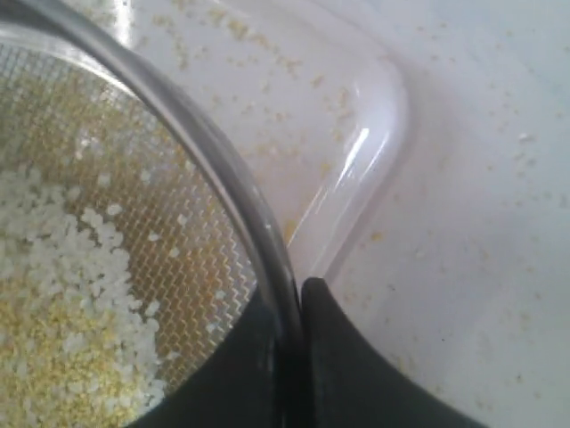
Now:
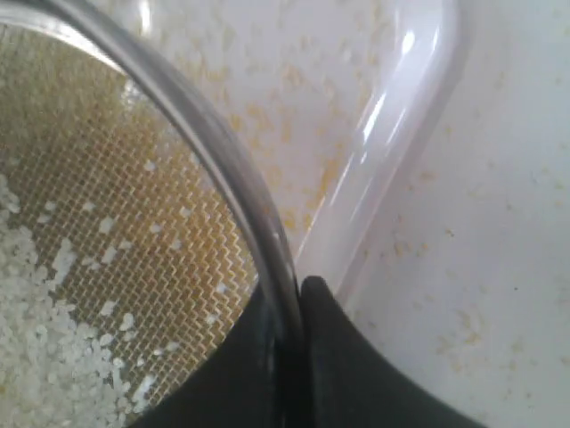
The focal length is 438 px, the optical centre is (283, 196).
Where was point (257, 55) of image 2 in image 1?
[238, 122]
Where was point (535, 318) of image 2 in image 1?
[458, 365]
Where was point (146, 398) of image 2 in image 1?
out of view
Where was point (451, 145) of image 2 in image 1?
[398, 214]
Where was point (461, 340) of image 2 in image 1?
hidden
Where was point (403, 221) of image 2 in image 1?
[354, 274]
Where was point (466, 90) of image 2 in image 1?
[413, 169]
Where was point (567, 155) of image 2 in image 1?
[492, 230]
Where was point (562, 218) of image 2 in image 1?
[485, 282]
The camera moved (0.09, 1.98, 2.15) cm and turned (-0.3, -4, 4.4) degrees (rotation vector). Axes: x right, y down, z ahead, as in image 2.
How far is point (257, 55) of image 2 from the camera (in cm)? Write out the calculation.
Same point in image 1: (238, 122)
Lens distortion: small
With the camera's turn undone = (238, 122) rotated by (0.3, 4, -4.4) degrees = (263, 123)
Shift in y = 123 - 55 = 68 px
Pixels from centre = 123 - 196 = -73 px
Depth = (focal length * move down - pixels from centre * move ahead) / shift = (438 * 1.98 - (-73) * 2.15) / 68 = (867.24 - (-156.95)) / 68 = 1024.19 / 68 = 15.1 cm
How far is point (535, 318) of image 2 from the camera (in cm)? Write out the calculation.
Same point in image 1: (458, 365)
Lens distortion: small
With the camera's turn undone = (458, 365) rotated by (0.3, 4, -4.4) degrees = (507, 352)
Shift in y = 352 - 318 = 34 px
Pixels from centre = 352 - 196 = 156 px
Depth = (focal length * move down - pixels from centre * move ahead) / shift = (438 * 1.98 - 156 * 2.15) / 34 = (867.24 - 335.4) / 34 = 531.84 / 34 = 15.6 cm
